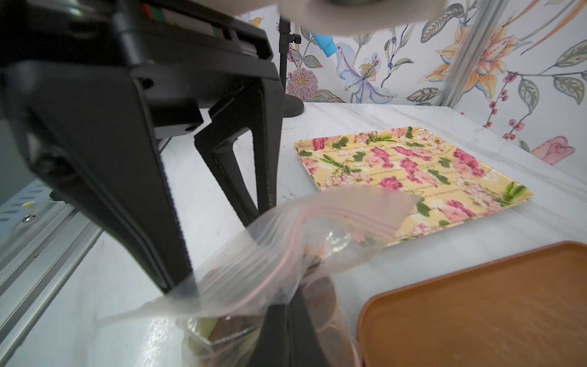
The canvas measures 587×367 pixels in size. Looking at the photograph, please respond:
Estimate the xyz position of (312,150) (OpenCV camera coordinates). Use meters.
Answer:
(0.046, -0.042, 0.364)

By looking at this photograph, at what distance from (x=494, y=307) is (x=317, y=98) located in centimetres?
55.1

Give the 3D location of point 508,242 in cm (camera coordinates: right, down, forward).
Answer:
(25.6, 7.2, 23.6)

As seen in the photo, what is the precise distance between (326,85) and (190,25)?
1.911 ft

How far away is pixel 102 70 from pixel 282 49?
45.4cm

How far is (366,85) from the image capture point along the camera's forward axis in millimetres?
606

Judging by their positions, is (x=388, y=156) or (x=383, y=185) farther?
(x=388, y=156)

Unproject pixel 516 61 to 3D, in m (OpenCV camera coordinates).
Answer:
(0.531, -0.246, 0.472)

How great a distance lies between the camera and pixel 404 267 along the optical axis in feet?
0.676

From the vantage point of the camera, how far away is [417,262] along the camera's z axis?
21.1 centimetres

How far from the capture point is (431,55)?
573 mm

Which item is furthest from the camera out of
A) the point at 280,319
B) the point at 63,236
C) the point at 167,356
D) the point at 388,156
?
the point at 388,156

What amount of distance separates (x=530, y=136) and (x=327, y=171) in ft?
1.612

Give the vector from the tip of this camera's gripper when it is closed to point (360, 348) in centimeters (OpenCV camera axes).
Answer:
(5.4, 6.7, 5.5)

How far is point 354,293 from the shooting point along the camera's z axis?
184mm

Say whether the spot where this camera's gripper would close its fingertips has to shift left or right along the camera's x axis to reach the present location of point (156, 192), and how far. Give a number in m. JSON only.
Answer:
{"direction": "left", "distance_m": 0.038}

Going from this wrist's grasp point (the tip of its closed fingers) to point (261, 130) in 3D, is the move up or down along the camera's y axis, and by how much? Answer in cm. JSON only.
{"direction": "up", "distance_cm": 7.1}

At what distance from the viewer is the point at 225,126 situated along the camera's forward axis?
11.4 centimetres

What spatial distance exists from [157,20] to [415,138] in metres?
0.478

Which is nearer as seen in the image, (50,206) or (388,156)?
(50,206)

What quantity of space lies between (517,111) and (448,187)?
366 millimetres

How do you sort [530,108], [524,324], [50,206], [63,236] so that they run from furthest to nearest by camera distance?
[530,108], [50,206], [63,236], [524,324]

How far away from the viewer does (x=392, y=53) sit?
0.563 meters

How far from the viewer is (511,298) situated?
7.32 inches

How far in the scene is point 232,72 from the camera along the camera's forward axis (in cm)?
8.0

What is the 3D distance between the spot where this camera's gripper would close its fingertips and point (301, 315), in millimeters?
26

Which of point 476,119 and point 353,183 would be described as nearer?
point 353,183
